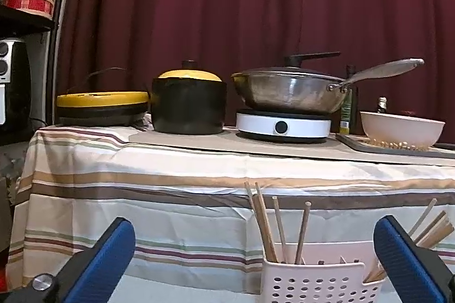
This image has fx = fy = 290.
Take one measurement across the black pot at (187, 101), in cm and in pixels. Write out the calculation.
Physical size ≈ 20.6 cm
Edge pixels: (151, 95), (225, 99)
Apparent size = √((225 − 151)² + (99 − 95)²) = 74 px
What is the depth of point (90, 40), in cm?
100.8
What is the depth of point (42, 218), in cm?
59.6
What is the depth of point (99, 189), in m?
0.582
